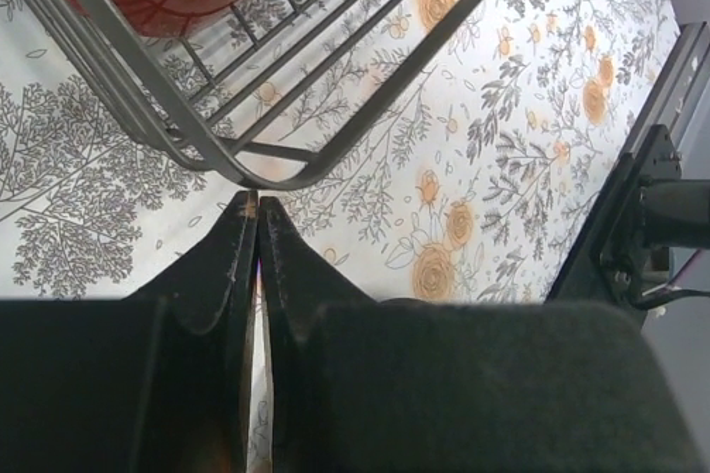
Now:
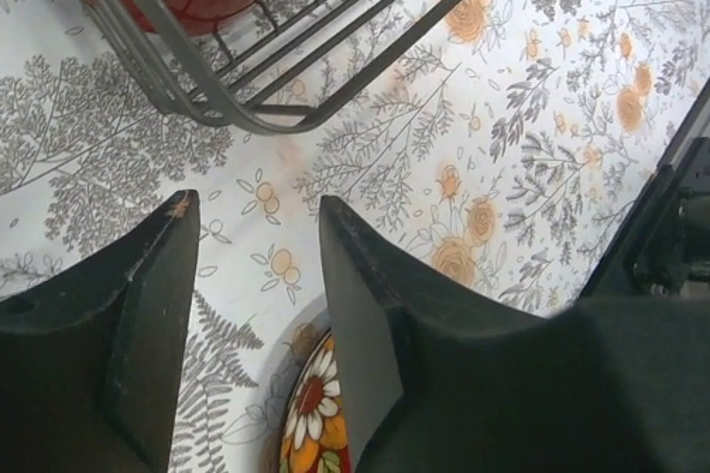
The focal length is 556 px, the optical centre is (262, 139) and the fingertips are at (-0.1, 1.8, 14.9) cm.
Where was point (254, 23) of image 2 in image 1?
[230, 34]
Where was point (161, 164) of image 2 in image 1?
[137, 193]
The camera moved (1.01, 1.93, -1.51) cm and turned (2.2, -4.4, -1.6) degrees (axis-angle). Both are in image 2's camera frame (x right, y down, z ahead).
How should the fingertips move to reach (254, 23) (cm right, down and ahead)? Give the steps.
In image 1: (230, 34)
Lens distortion: small
With the camera's turn undone = (230, 34) rotated by (-2.2, 4.4, 1.6) degrees = (275, 56)
Parallax in y = 56 - 23 = 33 px
Pixels from centre = 56 - 139 = -83 px
Depth = (focal length · move down - pixels from centre · move ahead) / parallax = (556 · 1.93 - (-83) · (-1.51)) / 33 = (1073.08 - 125.33) / 33 = 947.75 / 33 = 28.7 cm
Right of the camera = (x - centre x) · depth / focal length = (254 - 262) · 28.7 / 556 = -0.4 cm
Down from the camera = (y - centre y) · depth / focal length = (23 - 139) · 28.7 / 556 = -6.0 cm
From the fingertips = (right, down, depth) - fingertips = (-0.4, -6.0, 28.7) - (-0.1, 1.8, 14.9) = (-0.3, -7.8, 13.8) cm
If I closed now, would that point be between the fingertips? no
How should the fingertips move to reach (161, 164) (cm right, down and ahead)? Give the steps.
In image 1: (137, 193)
Lens distortion: small
With the camera's turn undone = (137, 193) rotated by (-2.2, 4.4, 1.6) degrees = (179, 211)
Parallax in y = 211 - 164 = 47 px
Pixels from centre = 211 - 139 = 72 px
Depth = (focal length · move down - pixels from centre · move ahead) / parallax = (556 · 1.93 - 72 · (-1.51)) / 47 = (1073.08 - (-108.72)) / 47 = 1181.8 / 47 = 25.1 cm
Right of the camera = (x - centre x) · depth / focal length = (161 - 262) · 25.1 / 556 = -4.6 cm
Down from the camera = (y - centre y) · depth / focal length = (164 - 139) · 25.1 / 556 = 1.1 cm
From the fingertips = (right, down, depth) - fingertips = (-4.6, 1.1, 25.1) - (-0.1, 1.8, 14.9) = (-4.5, -0.7, 10.2) cm
If I closed now, would that point be between the fingertips? no
